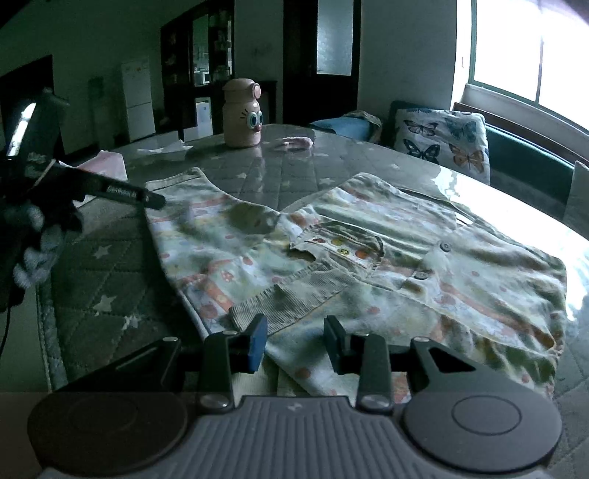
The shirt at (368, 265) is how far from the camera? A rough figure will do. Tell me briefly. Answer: Roughly 25 cm.
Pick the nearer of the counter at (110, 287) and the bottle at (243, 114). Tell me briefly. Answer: the counter
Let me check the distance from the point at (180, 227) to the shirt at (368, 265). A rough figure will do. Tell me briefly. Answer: About 20 cm, straight-line.
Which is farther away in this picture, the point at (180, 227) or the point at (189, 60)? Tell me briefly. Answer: The point at (189, 60) is deeper.
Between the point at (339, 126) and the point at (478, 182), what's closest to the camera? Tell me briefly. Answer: Closer: the point at (478, 182)
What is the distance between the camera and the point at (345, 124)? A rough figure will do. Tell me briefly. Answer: Depth: 147 cm.
